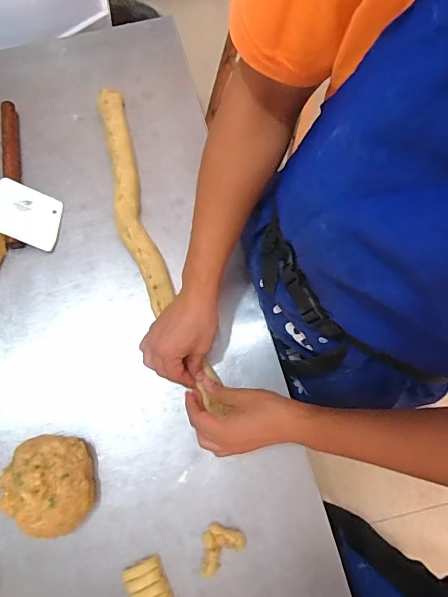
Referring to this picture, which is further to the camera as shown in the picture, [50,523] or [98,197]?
[98,197]

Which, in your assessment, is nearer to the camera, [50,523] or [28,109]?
[50,523]

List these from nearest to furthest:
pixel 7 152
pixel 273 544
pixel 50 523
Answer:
pixel 50 523 → pixel 273 544 → pixel 7 152

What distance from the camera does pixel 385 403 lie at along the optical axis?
0.514 meters

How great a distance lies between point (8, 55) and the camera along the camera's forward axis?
67.9 centimetres

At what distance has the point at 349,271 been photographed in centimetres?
36.9

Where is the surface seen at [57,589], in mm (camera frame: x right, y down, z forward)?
(-221, 381, 509)

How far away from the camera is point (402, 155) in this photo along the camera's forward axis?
27.6cm

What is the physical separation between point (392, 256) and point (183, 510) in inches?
17.24

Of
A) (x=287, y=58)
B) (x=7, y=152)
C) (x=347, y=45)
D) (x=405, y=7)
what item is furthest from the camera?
(x=7, y=152)

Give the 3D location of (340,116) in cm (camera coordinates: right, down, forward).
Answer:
(9.0, -14.5, 32.6)

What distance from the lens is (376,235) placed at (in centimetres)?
32.7

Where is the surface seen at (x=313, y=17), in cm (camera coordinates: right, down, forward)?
(6.5, -21.4, 30.8)

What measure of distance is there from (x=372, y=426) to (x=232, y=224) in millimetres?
267

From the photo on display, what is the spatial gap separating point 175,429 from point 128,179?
399 mm

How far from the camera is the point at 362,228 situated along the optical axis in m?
0.337

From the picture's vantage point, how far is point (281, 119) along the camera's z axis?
0.424 metres

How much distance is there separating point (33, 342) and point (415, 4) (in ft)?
1.915

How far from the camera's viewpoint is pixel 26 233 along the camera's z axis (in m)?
0.606

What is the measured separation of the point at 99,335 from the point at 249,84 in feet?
1.327

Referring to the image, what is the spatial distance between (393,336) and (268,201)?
8.78 inches

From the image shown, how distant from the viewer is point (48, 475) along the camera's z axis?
48.2 cm

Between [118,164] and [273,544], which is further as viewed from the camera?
[118,164]
